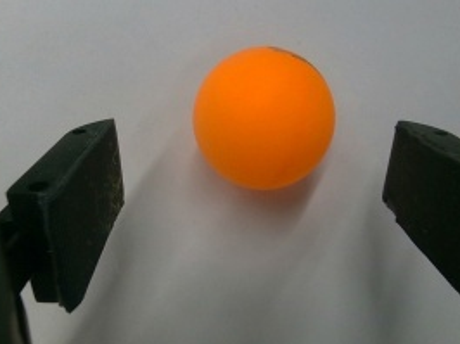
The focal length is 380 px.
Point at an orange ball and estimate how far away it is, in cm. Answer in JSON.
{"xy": [263, 104], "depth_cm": 9.0}
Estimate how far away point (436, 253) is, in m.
0.089
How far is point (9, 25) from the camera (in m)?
0.136
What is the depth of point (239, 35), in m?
0.144
